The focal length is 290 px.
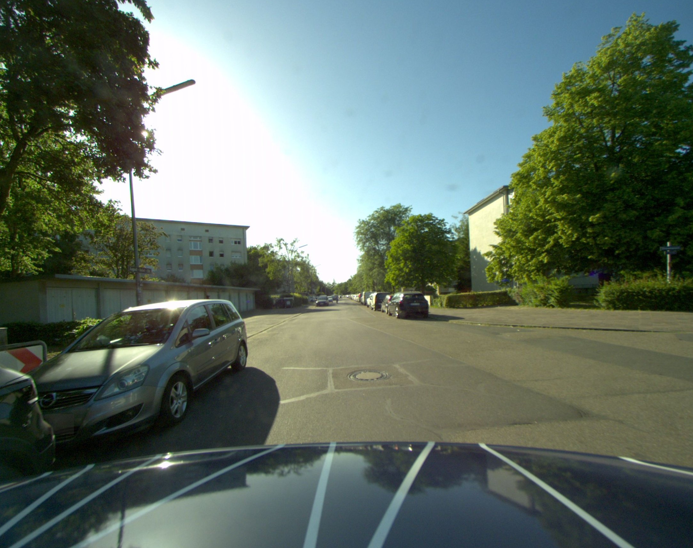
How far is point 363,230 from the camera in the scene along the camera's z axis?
66.6 m

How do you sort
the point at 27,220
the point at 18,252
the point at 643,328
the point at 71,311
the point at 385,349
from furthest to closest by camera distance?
the point at 18,252 → the point at 71,311 → the point at 643,328 → the point at 27,220 → the point at 385,349

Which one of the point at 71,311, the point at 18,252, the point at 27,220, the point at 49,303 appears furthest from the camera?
the point at 18,252

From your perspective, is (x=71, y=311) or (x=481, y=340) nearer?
(x=481, y=340)

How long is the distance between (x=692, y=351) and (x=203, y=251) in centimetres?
5954

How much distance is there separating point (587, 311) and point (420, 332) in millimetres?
10375

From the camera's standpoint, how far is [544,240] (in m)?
19.8

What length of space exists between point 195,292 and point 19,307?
495 inches

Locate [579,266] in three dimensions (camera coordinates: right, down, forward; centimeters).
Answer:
(1502, -38, 1971)

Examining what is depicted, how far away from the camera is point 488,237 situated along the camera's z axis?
119ft

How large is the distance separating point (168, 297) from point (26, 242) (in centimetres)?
772

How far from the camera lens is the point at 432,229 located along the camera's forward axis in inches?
1438

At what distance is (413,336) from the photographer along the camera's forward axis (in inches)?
402

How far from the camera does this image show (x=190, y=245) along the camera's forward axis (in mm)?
53481

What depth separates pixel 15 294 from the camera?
10775mm

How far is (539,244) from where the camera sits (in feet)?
64.9

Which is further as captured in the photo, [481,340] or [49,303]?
[49,303]

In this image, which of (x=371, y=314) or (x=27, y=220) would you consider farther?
(x=371, y=314)

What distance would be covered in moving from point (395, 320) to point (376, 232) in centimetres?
5117

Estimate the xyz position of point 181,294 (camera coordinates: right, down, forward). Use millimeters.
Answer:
(-12524, 1545, 21282)

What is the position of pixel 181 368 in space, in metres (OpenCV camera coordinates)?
(-2.26, 1.29, 3.74)

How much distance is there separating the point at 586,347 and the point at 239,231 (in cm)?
5874

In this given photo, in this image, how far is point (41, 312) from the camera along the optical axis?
10.8m
